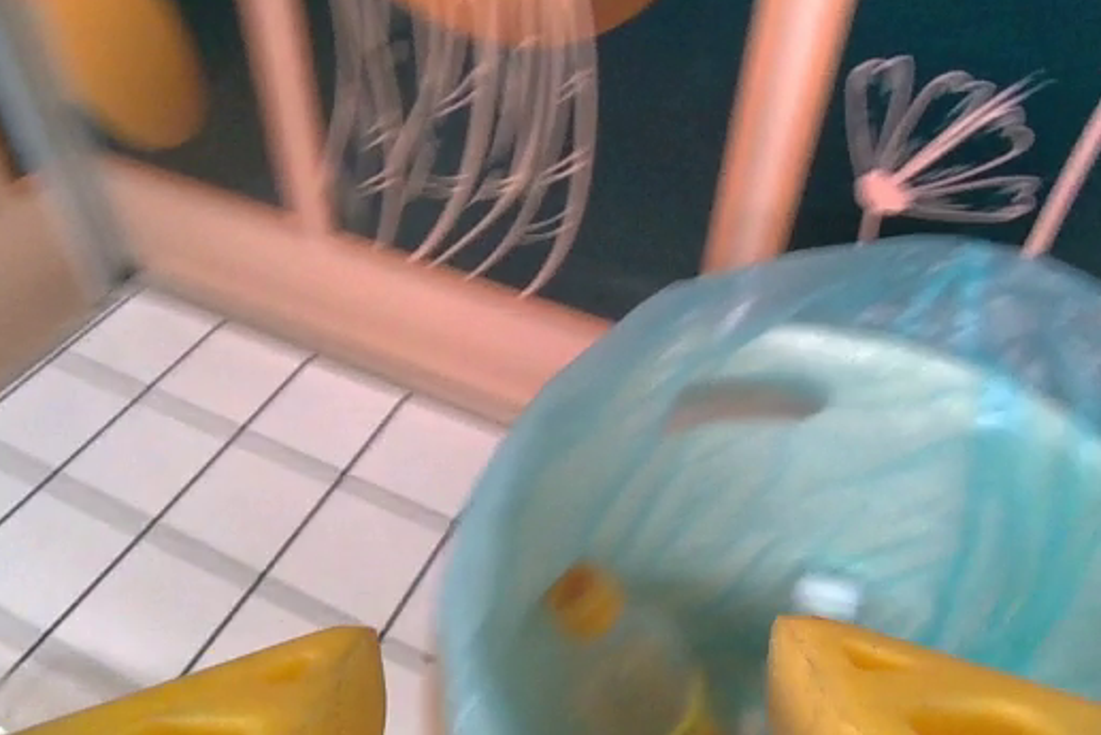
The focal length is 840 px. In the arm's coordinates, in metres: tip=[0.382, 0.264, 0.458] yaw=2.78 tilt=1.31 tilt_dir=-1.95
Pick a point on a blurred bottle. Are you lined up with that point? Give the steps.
Blurred bottle: at (631, 689)
Where the gripper would land if lowered straight down: below the picture
Gap right in the picture ≈ 0.042 m
Gap up in the picture ≈ 0.132 m
Picture right, in the arm's axes = (cos(yaw), sin(yaw)) = (cos(2.78), sin(2.78)) = (-0.935, 0.354)
Picture up, in the arm's axes = (-sin(yaw), cos(yaw)) = (-0.354, -0.935)
Move = gap right × picture right + gap up × picture up = 0.042 × (-0.935, 0.354) + 0.132 × (-0.354, -0.935) = (-0.086, -0.109) m
Goal = tip + move = (0.382, 0.264) + (-0.086, -0.109) = (0.296, 0.155) m
Length of the move = √((-0.086)² + (-0.109)²) = 0.139 m
Lined up (within 0.02 m)? 0.139 ≥ 0.02, so no
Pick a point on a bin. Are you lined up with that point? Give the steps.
Bin: at (493, 540)
Where the gripper would land if lowered straight down: below the picture
Gap right in the picture ≈ -0.016 m
Gap up in the picture ≈ 0.117 m
Picture right, in the arm's axes = (cos(yaw), sin(yaw)) = (cos(2.78), sin(2.78)) = (-0.935, 0.354)
Picture up, in the arm's axes = (-sin(yaw), cos(yaw)) = (-0.354, -0.935)
Move = gap right × picture right + gap up × picture up = -0.016 × (-0.935, 0.354) + 0.117 × (-0.354, -0.935) = (-0.026, -0.115) m
Goal = tip + move = (0.382, 0.264) + (-0.026, -0.115) = (0.356, 0.149) m
Length of the move = √((-0.026)² + (-0.115)²) = 0.118 m
Lined up (within 0.02 m)? 0.118 ≥ 0.02, so no
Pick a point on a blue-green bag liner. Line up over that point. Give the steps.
Blue-green bag liner: at (1067, 454)
Where the gripper would land if lowered straight down: below the picture
Gap right in the picture ≈ 0.201 m
Gap up in the picture ≈ 0.167 m
Picture right, in the arm's axes = (cos(yaw), sin(yaw)) = (cos(2.78), sin(2.78)) = (-0.935, 0.354)
Picture up, in the arm's axes = (-sin(yaw), cos(yaw)) = (-0.354, -0.935)
Move = gap right × picture right + gap up × picture up = 0.201 × (-0.935, 0.354) + 0.167 × (-0.354, -0.935) = (-0.247, -0.085) m
Goal = tip + move = (0.382, 0.264) + (-0.247, -0.085) = (0.135, 0.179) m
Length of the move = √((-0.247)² + (-0.085)²) = 0.261 m
Already lined up (within 0.02 m)? 0.261 ≥ 0.02, so no
